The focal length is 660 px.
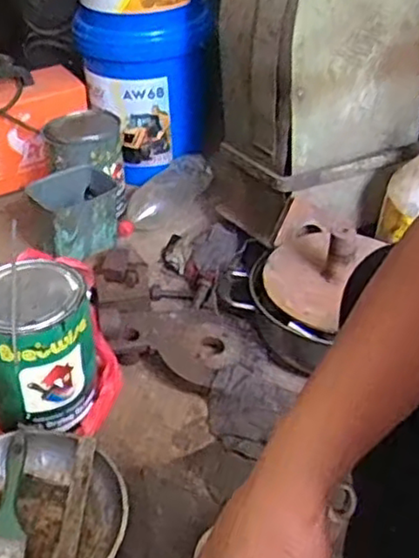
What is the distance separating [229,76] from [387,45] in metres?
0.295

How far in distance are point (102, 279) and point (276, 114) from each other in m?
0.432

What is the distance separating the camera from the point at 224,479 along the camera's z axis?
933 millimetres

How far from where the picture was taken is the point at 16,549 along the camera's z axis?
814 millimetres

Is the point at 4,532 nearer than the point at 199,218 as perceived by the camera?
Yes

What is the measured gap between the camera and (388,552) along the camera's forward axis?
1.967ft

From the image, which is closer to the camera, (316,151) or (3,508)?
(3,508)

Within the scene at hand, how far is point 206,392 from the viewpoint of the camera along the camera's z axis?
41.36 inches

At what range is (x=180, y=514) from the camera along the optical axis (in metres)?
0.891

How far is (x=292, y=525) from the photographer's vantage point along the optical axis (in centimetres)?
36.2

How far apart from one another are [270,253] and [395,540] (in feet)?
1.973

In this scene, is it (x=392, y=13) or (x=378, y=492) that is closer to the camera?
(x=378, y=492)

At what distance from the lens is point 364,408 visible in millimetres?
383

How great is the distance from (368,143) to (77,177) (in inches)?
22.39

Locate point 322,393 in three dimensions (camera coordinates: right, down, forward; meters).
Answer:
(0.061, 0.061, 0.379)

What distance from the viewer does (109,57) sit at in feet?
4.640

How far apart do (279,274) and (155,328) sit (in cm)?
22.5

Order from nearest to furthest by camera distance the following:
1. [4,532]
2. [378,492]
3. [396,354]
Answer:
[396,354], [378,492], [4,532]

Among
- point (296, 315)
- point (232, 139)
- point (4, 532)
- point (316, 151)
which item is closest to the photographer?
point (4, 532)

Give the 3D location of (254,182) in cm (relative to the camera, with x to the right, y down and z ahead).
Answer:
(8.4, -18.4, 123.4)

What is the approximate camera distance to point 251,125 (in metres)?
1.237

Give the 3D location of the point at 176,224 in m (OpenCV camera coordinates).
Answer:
(-0.073, -0.123, 1.433)

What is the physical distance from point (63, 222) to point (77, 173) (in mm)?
123
